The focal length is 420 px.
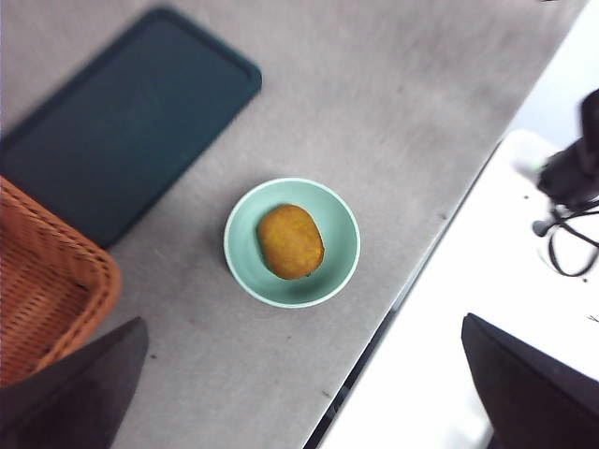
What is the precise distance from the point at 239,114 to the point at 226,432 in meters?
0.320

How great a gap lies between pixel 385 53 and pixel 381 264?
265 millimetres

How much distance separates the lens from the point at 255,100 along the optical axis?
48.1 cm

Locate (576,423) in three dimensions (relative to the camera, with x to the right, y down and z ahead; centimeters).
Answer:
(4.9, 3.6, 7.7)

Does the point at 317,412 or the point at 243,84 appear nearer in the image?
the point at 317,412

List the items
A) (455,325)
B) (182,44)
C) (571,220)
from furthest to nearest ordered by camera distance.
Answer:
1. (182,44)
2. (571,220)
3. (455,325)

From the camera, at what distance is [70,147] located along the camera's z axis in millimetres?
435

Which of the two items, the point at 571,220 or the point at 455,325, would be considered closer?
the point at 455,325

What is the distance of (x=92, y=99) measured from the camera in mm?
456

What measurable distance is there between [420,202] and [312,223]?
0.133 m

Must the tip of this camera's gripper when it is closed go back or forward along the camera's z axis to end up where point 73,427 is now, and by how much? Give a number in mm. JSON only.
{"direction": "back", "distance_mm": 33}

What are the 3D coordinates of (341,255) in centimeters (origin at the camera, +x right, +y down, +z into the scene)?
(3.3, 2.9, 39.9)

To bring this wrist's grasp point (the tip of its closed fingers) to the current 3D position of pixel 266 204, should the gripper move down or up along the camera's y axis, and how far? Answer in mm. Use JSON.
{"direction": "up", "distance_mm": 50}

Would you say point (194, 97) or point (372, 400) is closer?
point (372, 400)

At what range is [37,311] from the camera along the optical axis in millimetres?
375

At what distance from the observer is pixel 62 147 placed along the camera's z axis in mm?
434

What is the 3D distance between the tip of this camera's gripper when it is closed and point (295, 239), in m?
0.262

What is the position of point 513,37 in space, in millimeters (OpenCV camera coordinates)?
(266, -241, 550)

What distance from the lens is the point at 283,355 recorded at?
0.392 meters

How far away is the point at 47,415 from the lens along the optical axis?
82mm

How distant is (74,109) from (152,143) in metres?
0.090

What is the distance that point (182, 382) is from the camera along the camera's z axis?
37.6cm

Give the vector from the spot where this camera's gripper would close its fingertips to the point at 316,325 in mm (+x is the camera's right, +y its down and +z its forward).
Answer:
(9, 66, 282)

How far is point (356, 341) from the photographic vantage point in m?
0.403

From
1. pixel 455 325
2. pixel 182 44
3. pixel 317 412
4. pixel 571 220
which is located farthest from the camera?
pixel 182 44

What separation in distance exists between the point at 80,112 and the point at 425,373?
436 millimetres

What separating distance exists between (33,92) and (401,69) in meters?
0.414
